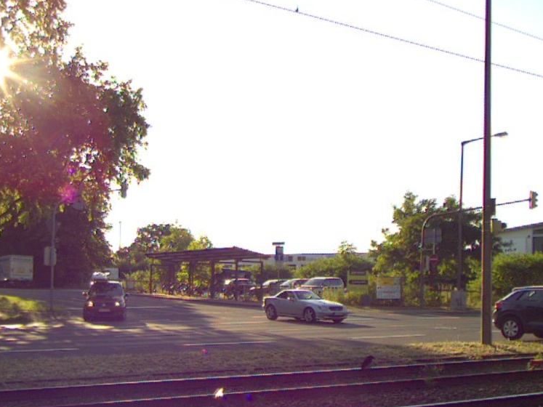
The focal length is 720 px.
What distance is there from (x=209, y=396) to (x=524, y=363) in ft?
26.8

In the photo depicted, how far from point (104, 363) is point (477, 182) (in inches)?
442

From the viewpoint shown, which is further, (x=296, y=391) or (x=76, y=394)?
(x=296, y=391)

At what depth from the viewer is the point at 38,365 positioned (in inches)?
419

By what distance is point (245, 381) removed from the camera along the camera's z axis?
10867 millimetres

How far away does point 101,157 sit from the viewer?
44.3 metres

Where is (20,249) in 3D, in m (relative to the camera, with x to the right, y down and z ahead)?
(-26.67, 4.55, 73.15)

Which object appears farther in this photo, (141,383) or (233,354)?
(233,354)

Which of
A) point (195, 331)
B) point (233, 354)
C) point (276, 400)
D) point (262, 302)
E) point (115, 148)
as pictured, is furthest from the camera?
point (115, 148)

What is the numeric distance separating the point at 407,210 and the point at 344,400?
40.2 metres

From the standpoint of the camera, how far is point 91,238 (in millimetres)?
76203

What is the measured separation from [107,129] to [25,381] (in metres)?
27.9

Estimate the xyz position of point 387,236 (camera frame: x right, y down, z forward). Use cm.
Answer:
(766, 227, 5088)

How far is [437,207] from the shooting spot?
4398 cm

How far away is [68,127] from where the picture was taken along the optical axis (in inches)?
1381

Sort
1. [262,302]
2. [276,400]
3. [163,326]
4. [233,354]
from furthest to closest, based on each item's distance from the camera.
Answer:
[262,302] → [163,326] → [233,354] → [276,400]

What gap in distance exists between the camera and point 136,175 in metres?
46.5

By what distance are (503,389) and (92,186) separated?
32629mm

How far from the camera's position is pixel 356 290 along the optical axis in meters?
45.1

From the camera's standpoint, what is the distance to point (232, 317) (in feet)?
92.7

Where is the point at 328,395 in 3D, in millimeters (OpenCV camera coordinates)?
(755, 2477, 9666)

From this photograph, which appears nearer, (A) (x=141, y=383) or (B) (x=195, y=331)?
(A) (x=141, y=383)

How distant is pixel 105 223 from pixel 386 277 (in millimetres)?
40927
